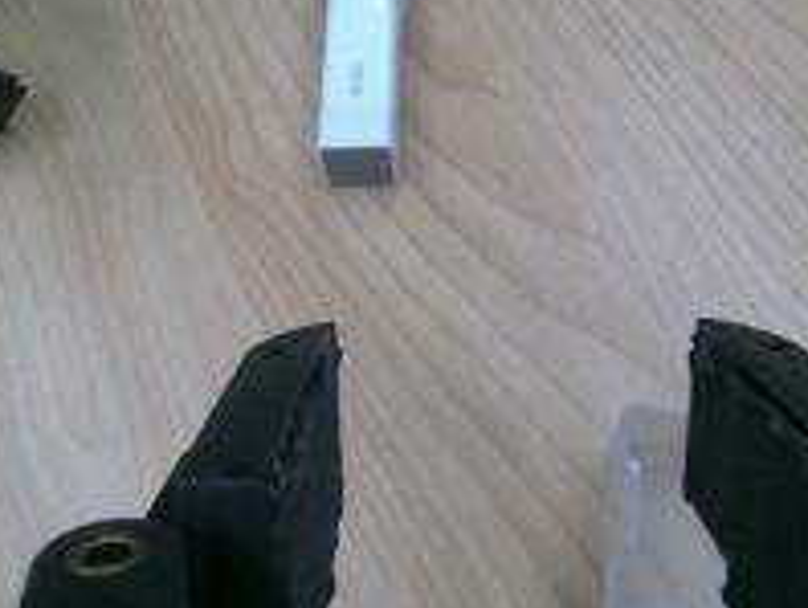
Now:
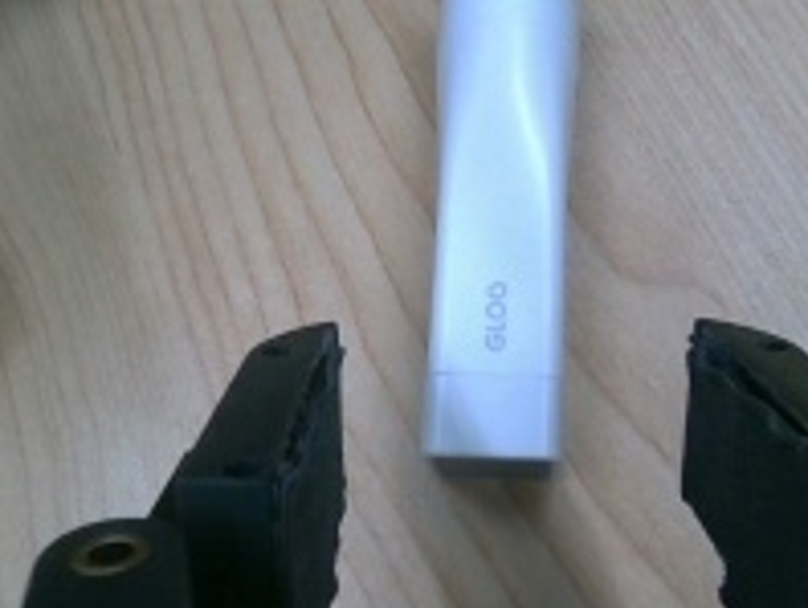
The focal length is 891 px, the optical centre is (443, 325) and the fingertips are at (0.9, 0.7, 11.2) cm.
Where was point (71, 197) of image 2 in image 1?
[96, 56]
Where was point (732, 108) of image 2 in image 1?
out of view
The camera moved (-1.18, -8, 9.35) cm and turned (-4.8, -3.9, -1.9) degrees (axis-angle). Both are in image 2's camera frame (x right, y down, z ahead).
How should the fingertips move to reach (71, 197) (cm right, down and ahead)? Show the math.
In image 1: (96, 56)
Lens distortion: small
Without the rotation = (96, 56) rotated by (4.8, 3.9, 1.9) degrees = (165, -31)
Shift in y = -31 - 197 = -228 px
Pixels from centre = -31 - 325 = -356 px
Depth = (focal length · move down - pixels from centre · move ahead) / shift = (891 · (-8) - (-356) · 9.35) / (-228) = (-7128 - (-3328.6)) / (-228) = -3799.4 / (-228) = 16.7 cm
Right of the camera = (x - centre x) · depth / focal length = (71 - 443) · 16.7 / 891 = -7.0 cm
Down from the camera = (y - centre y) · depth / focal length = (197 - 325) · 16.7 / 891 = -2.4 cm
Offset = (right, down, depth) - fingertips = (-7.0, -2.4, 16.7) - (0.9, 0.7, 11.2) = (-7.9, -3.1, 5.5) cm
Between the fingers? no
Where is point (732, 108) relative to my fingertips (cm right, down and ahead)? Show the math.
In image 1: out of view, so can't triangulate
Depth ≈ 15.9 cm
Right of the camera = (x - centre x) · depth / focal length = (732 - 443) · 15.9 / 891 = 5.2 cm
Down from the camera = (y - centre y) · depth / focal length = (108 - 325) · 15.9 / 891 = -3.9 cm
Offset = (right, down, depth) - fingertips = (5.2, -3.9, 15.9) - (0.9, 0.7, 11.2) = (4.3, -4.6, 4.7) cm
Between the fingers? no
